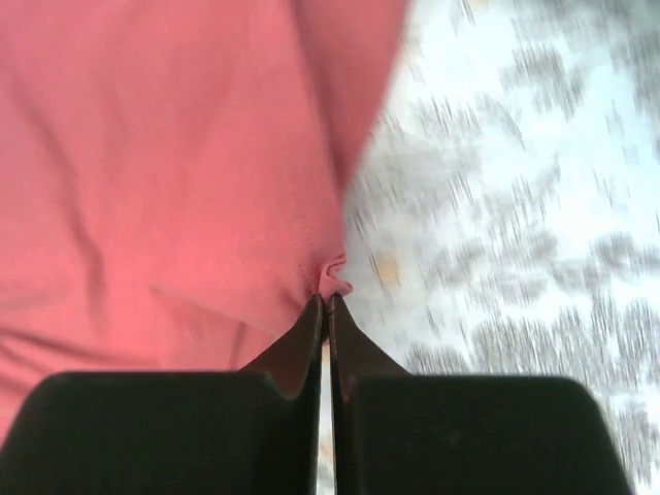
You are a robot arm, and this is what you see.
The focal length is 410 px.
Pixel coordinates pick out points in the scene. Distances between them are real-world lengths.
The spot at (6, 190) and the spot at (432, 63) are 22.1 cm apart.
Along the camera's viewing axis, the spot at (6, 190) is 20.9 cm out.
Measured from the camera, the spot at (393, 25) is 17.1 cm away.
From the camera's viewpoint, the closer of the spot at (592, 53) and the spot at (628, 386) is the spot at (592, 53).
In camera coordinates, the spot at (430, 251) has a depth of 19.0 cm.
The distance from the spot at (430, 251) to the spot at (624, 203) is 8.5 cm.
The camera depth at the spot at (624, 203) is 17.5 cm.
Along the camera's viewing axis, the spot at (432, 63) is 17.3 cm out.
